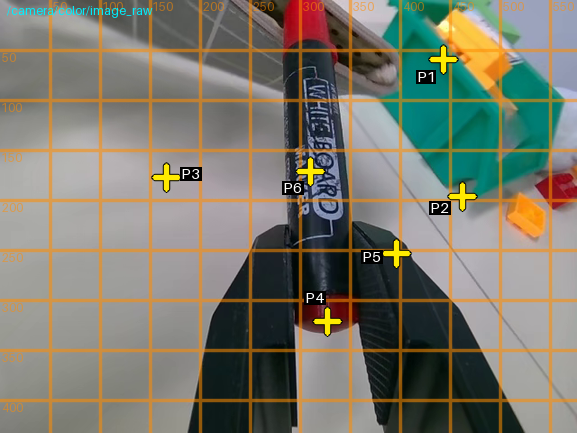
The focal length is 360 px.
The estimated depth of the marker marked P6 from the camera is 95 millimetres.
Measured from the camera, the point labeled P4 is 80 millimetres away.
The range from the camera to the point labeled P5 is 75 millimetres.
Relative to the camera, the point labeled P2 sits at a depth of 319 millimetres.
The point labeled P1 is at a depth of 276 millimetres.
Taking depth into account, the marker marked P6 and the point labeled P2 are 272 millimetres apart.
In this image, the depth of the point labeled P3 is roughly 205 millimetres.
